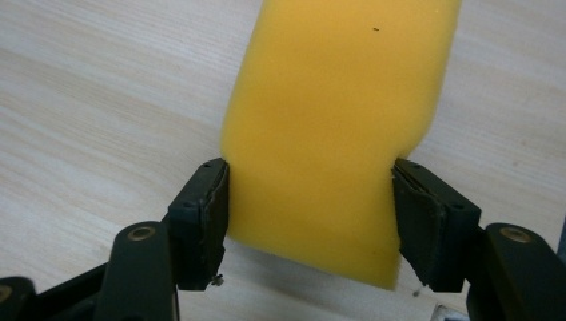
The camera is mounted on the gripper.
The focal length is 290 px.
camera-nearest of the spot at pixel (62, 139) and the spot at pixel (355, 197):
The spot at pixel (355, 197).
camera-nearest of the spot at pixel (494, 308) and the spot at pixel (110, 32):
The spot at pixel (494, 308).
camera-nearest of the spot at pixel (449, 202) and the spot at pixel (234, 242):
The spot at pixel (449, 202).
